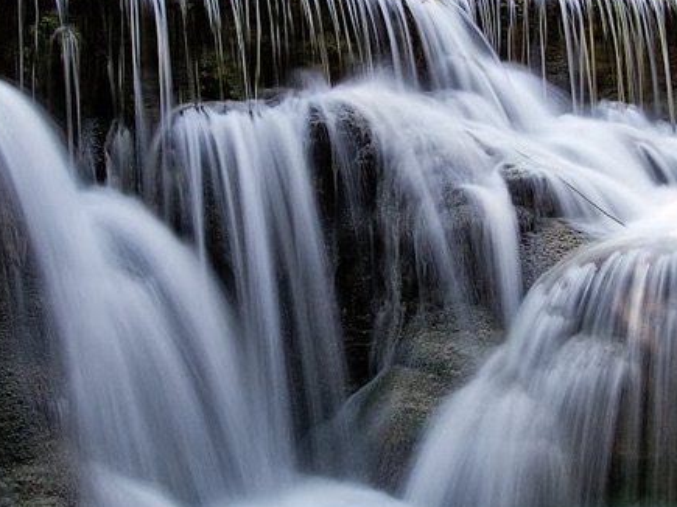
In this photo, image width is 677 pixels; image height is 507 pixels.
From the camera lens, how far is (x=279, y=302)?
16.3ft

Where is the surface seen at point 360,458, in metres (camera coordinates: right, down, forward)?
(0.09, 0.84, 4.51)

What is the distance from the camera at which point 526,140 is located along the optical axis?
6096 mm

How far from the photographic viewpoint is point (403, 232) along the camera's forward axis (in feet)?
16.5

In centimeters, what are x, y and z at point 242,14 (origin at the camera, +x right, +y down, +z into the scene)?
(-50, -125, 576)

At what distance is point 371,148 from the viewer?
5.21 m

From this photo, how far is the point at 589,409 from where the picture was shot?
4.07 meters

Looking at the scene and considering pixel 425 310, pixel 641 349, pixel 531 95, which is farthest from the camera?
pixel 531 95

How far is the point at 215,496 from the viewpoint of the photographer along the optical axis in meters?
4.35

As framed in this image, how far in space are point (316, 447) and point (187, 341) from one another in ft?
2.33

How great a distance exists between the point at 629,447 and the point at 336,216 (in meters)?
1.79

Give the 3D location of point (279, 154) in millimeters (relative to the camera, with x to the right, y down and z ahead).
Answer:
(-278, -466, 5201)

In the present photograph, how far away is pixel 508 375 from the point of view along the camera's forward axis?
14.4ft

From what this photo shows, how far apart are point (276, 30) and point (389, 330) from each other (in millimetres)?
1869

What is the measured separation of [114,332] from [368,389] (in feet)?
3.60

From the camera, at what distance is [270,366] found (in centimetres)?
486

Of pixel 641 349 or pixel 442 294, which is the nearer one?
pixel 641 349

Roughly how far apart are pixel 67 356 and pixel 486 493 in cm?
166

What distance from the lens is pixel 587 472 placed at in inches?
157

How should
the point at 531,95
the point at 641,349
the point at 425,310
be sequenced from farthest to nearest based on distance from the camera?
the point at 531,95 → the point at 425,310 → the point at 641,349

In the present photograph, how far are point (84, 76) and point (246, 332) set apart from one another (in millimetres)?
1516

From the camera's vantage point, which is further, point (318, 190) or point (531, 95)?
point (531, 95)
